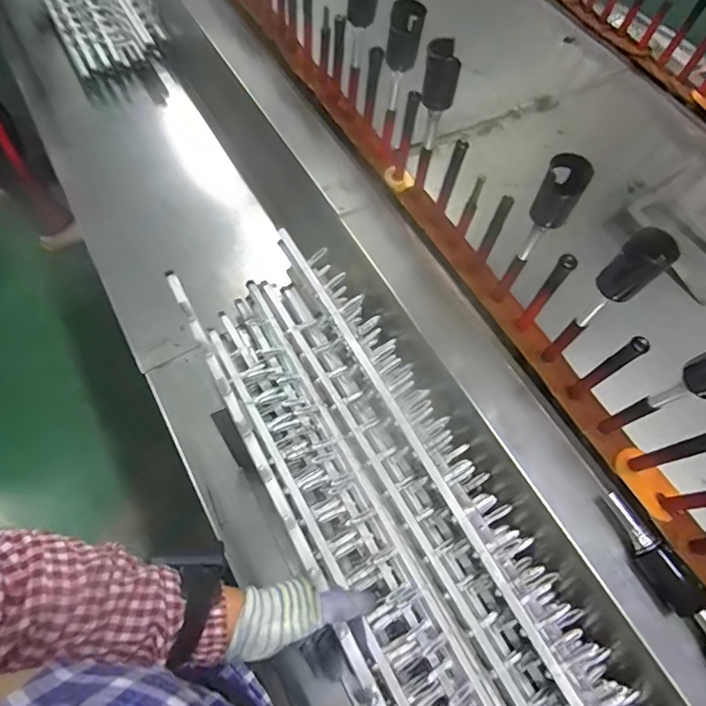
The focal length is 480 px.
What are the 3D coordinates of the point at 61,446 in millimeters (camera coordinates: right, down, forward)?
(-932, 300, 1548)

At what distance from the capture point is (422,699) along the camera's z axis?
21.81 inches

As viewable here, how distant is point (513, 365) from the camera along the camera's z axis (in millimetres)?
664

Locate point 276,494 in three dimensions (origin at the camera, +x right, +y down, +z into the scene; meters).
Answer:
(-0.079, 0.147, 0.502)

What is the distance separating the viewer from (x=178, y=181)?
45.26 inches

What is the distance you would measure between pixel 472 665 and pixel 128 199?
3.664 feet

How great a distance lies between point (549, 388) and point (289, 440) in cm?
36.2

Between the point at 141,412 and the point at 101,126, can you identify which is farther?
the point at 141,412

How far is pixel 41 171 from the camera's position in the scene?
164.9 cm

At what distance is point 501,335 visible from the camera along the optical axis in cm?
66.3

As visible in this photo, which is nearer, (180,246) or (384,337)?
(384,337)

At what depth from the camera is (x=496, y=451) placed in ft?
2.217

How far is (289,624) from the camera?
0.433 metres

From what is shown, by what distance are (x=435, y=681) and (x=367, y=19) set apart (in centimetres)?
84.7

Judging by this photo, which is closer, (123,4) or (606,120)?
(606,120)

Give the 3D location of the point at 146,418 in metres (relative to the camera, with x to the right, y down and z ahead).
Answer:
(-0.673, 0.212, 1.573)

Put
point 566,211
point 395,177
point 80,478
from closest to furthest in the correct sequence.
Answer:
point 566,211 < point 395,177 < point 80,478

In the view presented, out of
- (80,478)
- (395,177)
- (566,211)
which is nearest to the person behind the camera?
(566,211)

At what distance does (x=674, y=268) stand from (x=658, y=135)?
36.2cm

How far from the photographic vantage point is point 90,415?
1.601 meters

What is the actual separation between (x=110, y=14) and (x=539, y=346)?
1.219 meters

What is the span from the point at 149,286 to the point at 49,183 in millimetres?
923

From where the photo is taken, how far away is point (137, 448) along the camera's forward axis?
1521mm
